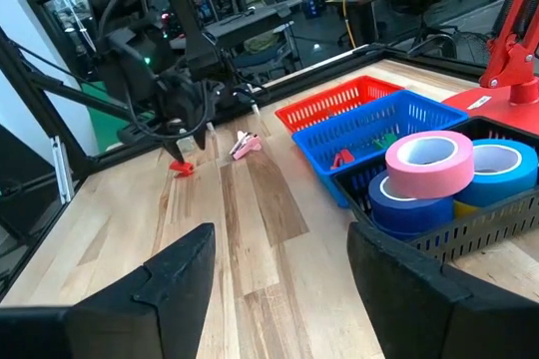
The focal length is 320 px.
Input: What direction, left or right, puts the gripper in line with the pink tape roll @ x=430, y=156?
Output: right
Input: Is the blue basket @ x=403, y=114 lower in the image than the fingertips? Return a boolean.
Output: false
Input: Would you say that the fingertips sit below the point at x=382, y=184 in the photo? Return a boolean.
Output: true
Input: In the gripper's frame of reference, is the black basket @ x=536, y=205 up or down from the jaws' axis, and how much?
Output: down 0.040 m
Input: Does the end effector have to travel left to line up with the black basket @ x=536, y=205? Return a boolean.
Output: false
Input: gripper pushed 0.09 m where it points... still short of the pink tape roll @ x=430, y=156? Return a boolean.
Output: true
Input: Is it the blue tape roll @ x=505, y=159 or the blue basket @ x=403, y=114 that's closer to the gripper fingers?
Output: the blue tape roll
